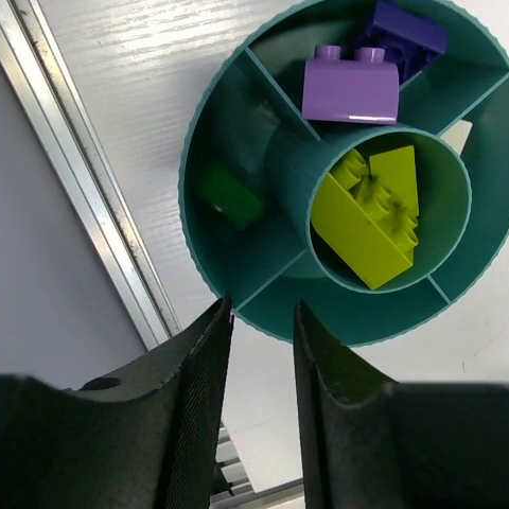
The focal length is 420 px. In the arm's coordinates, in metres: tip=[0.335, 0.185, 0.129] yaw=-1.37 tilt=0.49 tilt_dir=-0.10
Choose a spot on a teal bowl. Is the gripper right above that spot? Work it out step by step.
Teal bowl: at (259, 308)
Spot straight below the gripper: (245, 232)
Offset right in the image ≈ 0.004 m
Offset up in the image ≈ -0.026 m
Image right, in the arm's axes = (cos(yaw), sin(yaw)) = (cos(-1.37), sin(-1.37)) = (0.199, -0.980)
Image up, in the arm's axes = (-sin(yaw), cos(yaw)) = (0.980, 0.199)
Move = offset right · image right + offset up · image up = 0.004 · (0.199, -0.980) + (-0.026) · (0.980, 0.199) = (-0.025, -0.009) m
Goal = tip + move = (0.335, 0.185) + (-0.025, -0.009) = (0.310, 0.176) m
Length of the move = √((-0.025)² + (-0.009)²) = 0.027 m
Lined up (within 0.02 m)? 0.027 ≥ 0.02, so no
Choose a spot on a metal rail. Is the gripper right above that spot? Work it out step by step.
Metal rail: at (79, 180)
Spot straight below the gripper: (245, 232)
Offset right in the image ≈ -0.098 m
Offset up in the image ≈ 0.016 m
Image right, in the arm's axes = (cos(yaw), sin(yaw)) = (cos(-1.37), sin(-1.37)) = (0.199, -0.980)
Image up, in the arm's axes = (-sin(yaw), cos(yaw)) = (0.980, 0.199)
Move = offset right · image right + offset up · image up = -0.098 · (0.199, -0.980) + 0.016 · (0.980, 0.199) = (-0.004, 0.099) m
Goal = tip + move = (0.335, 0.185) + (-0.004, 0.099) = (0.331, 0.284) m
Length of the move = √((-0.004)² + 0.099²) = 0.099 m
Lined up (within 0.02 m)? 0.099 ≥ 0.02, so no
